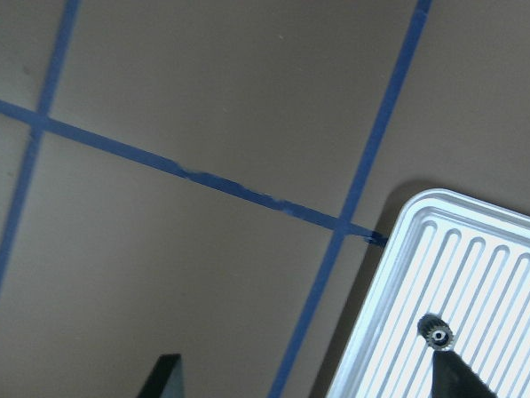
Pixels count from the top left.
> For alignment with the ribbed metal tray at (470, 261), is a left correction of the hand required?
no
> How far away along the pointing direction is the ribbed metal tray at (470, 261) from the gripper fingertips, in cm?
15.7
